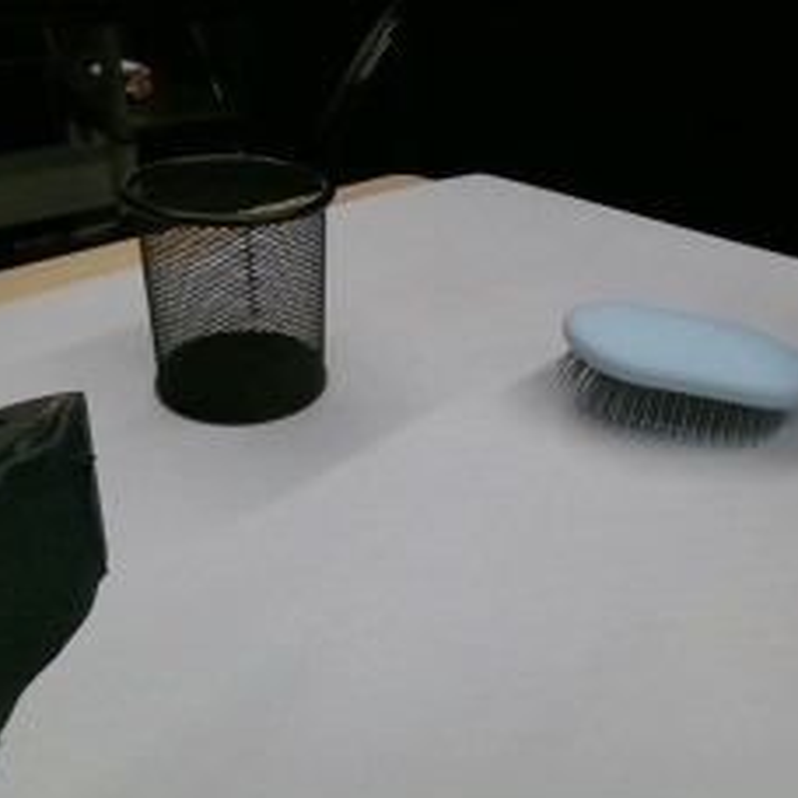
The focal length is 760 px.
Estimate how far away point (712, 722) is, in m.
0.227
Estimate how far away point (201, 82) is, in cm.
216.3
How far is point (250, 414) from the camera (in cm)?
34.6
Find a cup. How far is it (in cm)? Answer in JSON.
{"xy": [243, 288], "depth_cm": 31.2}
